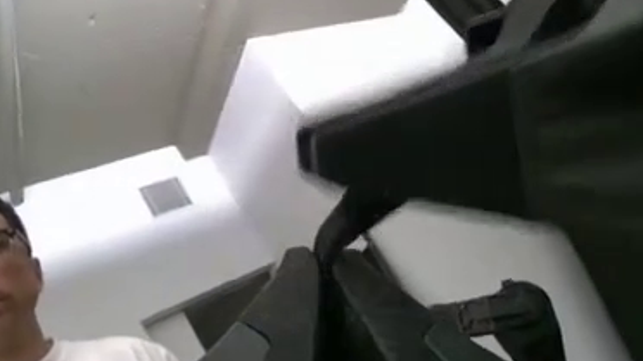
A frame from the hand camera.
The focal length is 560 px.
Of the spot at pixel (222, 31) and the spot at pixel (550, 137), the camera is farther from the spot at pixel (222, 31).
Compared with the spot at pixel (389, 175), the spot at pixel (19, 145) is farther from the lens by 265 cm.
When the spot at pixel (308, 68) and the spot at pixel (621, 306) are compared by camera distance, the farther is the spot at pixel (308, 68).
